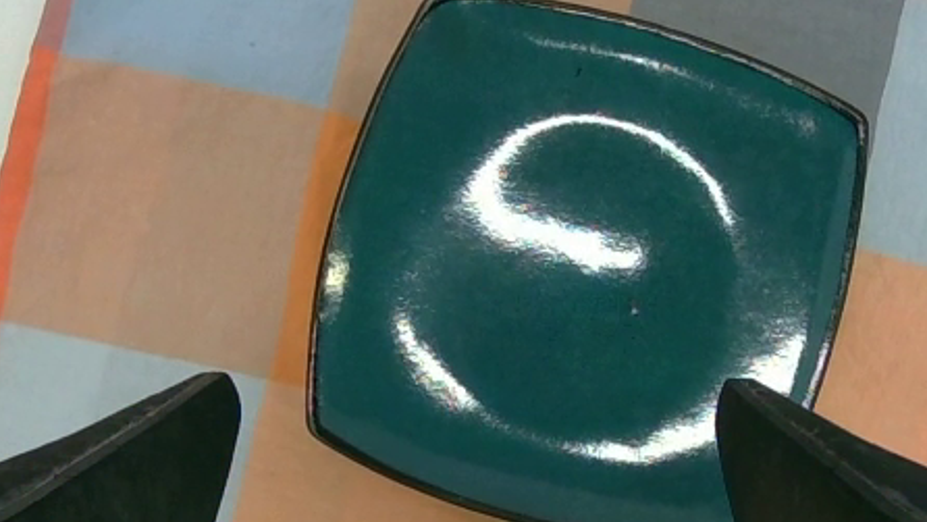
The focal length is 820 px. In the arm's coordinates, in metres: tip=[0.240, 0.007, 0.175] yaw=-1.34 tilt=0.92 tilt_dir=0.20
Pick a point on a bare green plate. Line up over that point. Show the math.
Bare green plate: at (578, 288)
Going straight down, the gripper lands at: (476, 361)
Gap right in the image ≈ 0.037 m
Gap up in the image ≈ 0.026 m
Image right, in the arm's axes = (cos(yaw), sin(yaw)) = (cos(-1.34), sin(-1.34)) = (0.229, -0.973)
Image up, in the arm's axes = (-sin(yaw), cos(yaw)) = (0.973, 0.229)
Move = gap right · image right + gap up · image up = 0.037 · (0.229, -0.973) + 0.026 · (0.973, 0.229) = (0.034, -0.030) m
Goal = tip + move = (0.240, 0.007) + (0.034, -0.030) = (0.274, -0.023) m
Distance to move = √(0.034² + (-0.030)²) = 0.045 m
Lined up already (within 0.02 m)? 0.045 ≥ 0.02, so no
